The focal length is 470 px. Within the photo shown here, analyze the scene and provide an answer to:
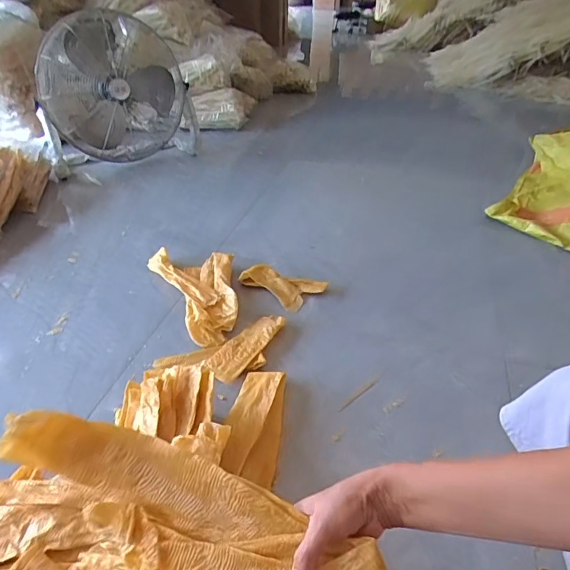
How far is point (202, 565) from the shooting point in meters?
0.430

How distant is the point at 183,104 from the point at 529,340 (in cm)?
158.2

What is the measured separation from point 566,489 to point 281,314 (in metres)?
0.799

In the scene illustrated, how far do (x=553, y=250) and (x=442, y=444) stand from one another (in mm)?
789

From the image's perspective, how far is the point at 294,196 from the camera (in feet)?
5.070

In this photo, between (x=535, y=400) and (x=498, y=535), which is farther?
(x=535, y=400)

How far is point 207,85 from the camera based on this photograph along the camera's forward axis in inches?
89.94

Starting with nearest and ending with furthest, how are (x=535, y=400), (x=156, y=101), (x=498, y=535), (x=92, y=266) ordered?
(x=498, y=535) < (x=535, y=400) < (x=92, y=266) < (x=156, y=101)

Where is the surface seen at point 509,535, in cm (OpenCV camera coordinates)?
(17.9, 19.9, 37.1)

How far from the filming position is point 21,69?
1896 millimetres

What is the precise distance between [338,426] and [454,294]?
539 millimetres

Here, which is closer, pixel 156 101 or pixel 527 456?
pixel 527 456

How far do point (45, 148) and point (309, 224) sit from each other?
1004mm

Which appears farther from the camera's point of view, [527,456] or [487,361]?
[487,361]

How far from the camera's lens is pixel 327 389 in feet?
3.085

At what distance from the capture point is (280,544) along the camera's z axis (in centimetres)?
42.0

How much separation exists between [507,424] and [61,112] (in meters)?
1.763

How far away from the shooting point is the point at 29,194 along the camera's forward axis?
1.554 metres

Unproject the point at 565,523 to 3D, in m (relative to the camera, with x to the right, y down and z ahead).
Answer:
(0.208, 0.177, 0.346)

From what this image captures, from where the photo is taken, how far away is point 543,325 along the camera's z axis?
1.203 metres

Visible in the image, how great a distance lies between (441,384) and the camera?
941mm

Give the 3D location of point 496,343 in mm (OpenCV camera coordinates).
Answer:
(511, 141, 1124)

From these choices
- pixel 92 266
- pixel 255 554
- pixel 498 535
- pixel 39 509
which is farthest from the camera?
pixel 92 266
